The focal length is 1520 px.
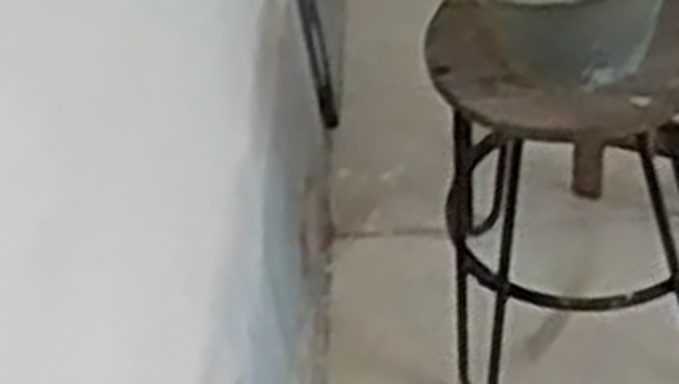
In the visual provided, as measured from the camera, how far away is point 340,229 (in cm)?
191.5

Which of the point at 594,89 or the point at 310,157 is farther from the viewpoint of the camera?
the point at 310,157

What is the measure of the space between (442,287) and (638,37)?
0.504 m

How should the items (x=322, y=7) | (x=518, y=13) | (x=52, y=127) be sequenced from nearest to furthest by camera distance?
1. (x=52, y=127)
2. (x=518, y=13)
3. (x=322, y=7)

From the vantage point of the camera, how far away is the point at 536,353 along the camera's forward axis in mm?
1799

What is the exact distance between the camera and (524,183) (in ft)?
6.070

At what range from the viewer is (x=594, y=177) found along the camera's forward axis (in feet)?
5.877

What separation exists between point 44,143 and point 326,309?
734 millimetres

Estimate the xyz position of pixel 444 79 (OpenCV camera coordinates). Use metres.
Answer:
(0.102, -0.109, 1.464)

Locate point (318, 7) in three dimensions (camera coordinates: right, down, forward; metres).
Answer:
(-0.027, -0.236, 1.939)

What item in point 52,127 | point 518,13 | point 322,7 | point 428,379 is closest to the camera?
point 52,127

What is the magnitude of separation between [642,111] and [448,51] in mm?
215

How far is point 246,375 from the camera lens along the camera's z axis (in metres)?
1.434

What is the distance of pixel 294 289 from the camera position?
1648mm

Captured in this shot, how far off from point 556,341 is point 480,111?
43.6 centimetres

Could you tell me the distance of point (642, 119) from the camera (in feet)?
4.588

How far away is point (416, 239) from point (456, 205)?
179mm

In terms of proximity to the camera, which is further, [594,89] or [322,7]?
[322,7]

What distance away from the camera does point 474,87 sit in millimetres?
1442

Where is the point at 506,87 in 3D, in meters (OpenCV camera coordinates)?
(0.156, -0.098, 1.414)

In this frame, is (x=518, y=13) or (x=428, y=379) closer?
(x=518, y=13)

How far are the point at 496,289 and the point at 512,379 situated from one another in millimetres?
216

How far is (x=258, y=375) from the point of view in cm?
148.3
